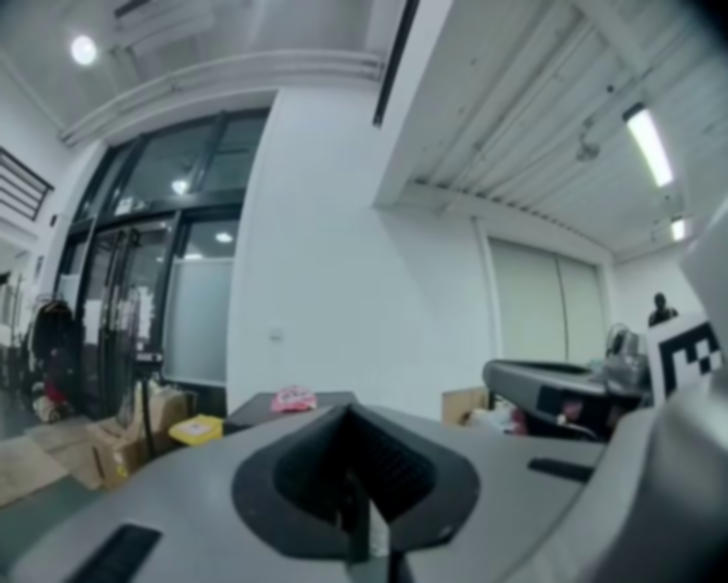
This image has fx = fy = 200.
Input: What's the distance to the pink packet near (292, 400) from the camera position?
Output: 2.8 feet.
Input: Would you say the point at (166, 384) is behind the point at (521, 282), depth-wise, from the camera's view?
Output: No.
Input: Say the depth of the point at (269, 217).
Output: 5.2 feet.
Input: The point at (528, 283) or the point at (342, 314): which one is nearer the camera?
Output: The point at (342, 314).
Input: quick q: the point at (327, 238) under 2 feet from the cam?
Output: No.
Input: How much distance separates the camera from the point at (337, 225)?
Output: 5.5 feet.
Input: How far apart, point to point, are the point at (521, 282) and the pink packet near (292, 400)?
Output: 8.9 feet.
